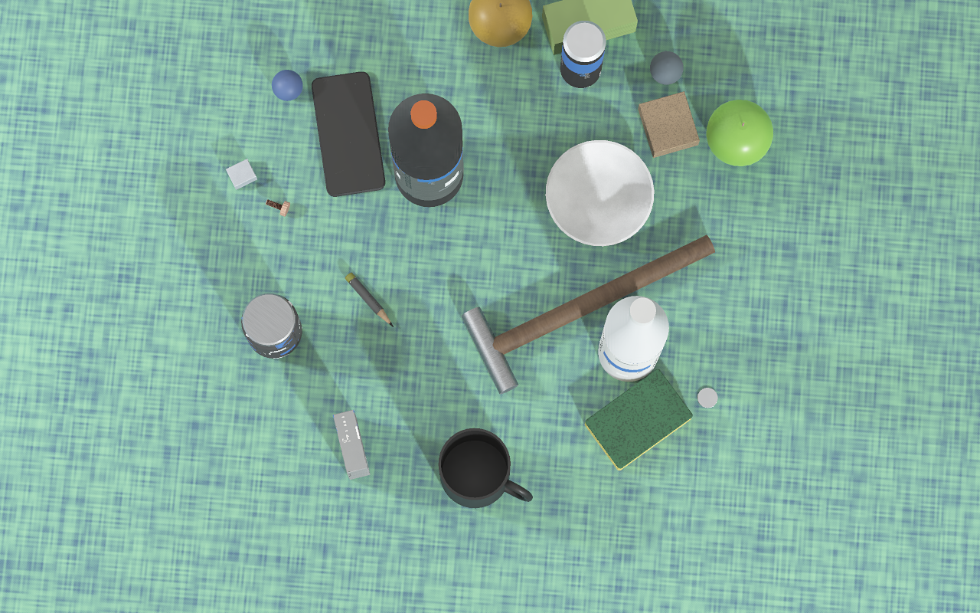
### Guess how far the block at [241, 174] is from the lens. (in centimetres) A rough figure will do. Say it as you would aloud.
three hundred twenty-eight centimetres

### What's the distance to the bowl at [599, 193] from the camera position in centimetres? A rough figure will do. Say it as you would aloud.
three hundred twenty-nine centimetres

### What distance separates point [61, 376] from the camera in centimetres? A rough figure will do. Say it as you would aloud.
three hundred twenty-six centimetres

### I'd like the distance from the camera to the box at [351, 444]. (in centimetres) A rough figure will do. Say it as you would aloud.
three hundred seventeen centimetres

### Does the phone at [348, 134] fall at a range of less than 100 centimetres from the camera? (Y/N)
N

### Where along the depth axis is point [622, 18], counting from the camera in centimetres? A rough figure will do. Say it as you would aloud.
three hundred twenty-nine centimetres

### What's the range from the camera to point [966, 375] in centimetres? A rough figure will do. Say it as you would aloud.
three hundred twenty-six centimetres

